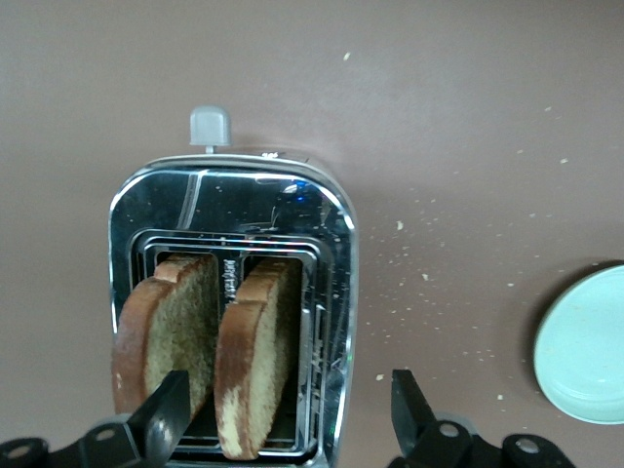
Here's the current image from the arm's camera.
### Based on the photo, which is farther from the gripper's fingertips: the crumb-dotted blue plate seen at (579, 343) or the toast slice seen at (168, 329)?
The crumb-dotted blue plate.

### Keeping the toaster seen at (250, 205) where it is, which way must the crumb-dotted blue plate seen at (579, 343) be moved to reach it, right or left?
Left.

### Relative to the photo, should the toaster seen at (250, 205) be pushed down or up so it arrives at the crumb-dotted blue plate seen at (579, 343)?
Down.

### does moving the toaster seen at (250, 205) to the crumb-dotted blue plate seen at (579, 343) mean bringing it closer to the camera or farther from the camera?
Farther.

